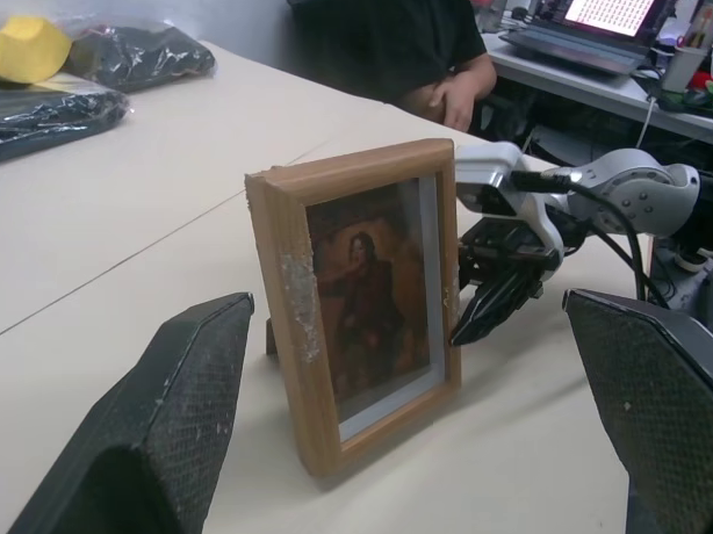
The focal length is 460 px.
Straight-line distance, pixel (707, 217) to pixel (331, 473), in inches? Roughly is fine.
Best guess: 13 in.

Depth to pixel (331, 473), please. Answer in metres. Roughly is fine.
Approximately 0.24 m.

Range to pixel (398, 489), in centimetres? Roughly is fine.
25 cm or so.

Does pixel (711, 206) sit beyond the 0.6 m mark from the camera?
no

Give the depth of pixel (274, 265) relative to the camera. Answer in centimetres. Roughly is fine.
Looks like 20 cm.

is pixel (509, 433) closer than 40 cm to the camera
yes

